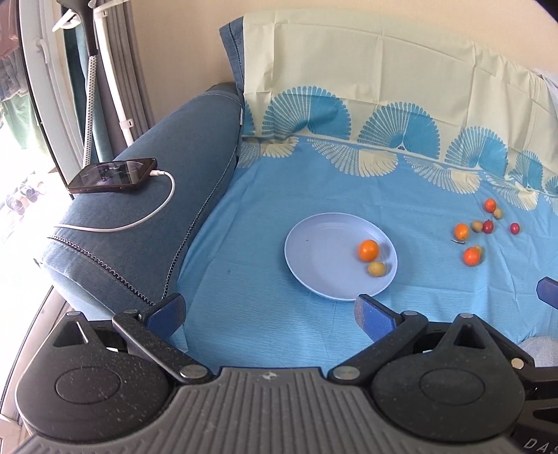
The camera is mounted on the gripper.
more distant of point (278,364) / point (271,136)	point (271,136)
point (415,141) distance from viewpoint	66.8 cm
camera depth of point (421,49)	50.9 cm
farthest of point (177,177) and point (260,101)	point (260,101)
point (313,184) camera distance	59.3 cm
